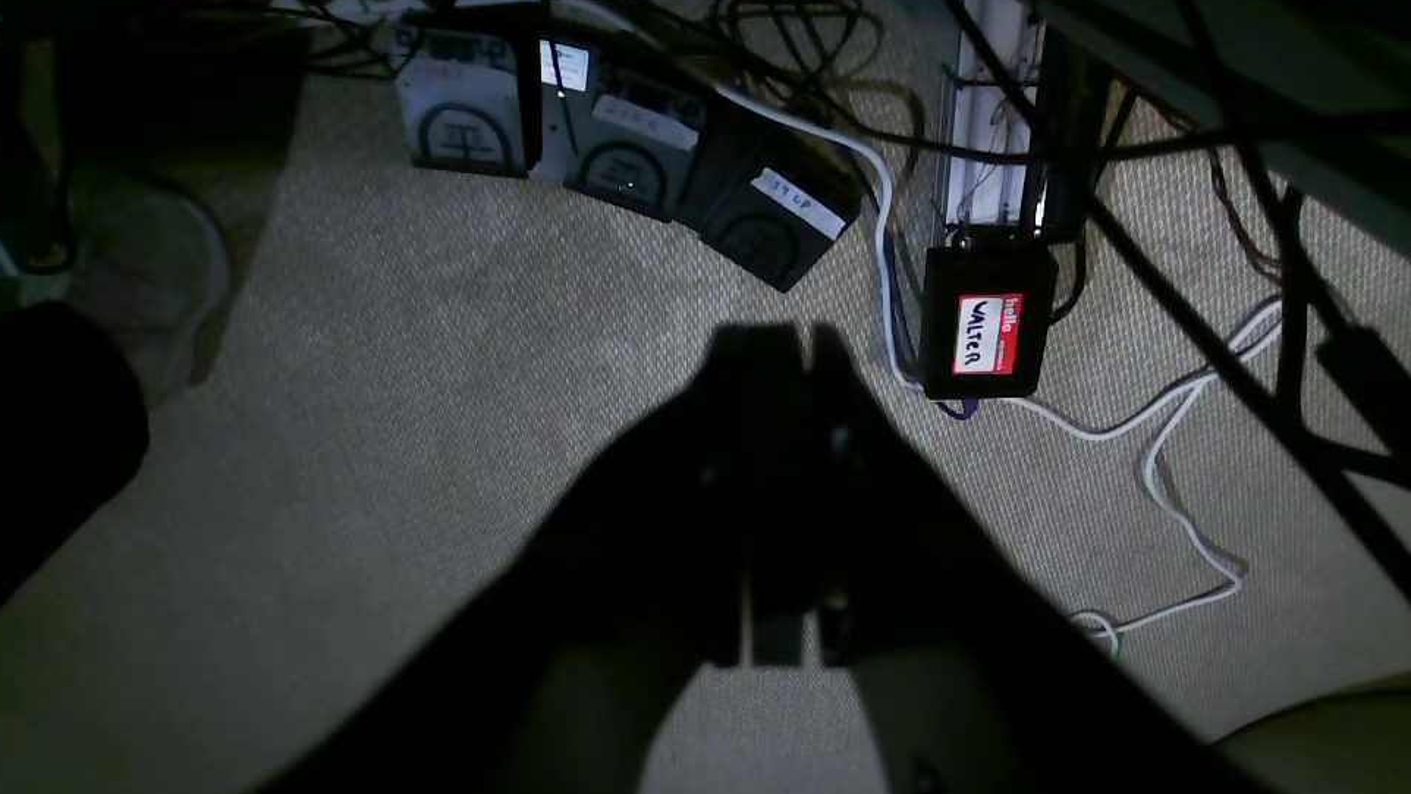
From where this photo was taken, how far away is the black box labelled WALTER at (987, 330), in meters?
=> I'd estimate 0.673 m.
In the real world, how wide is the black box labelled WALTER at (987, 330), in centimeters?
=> That'd be about 10.3 cm.
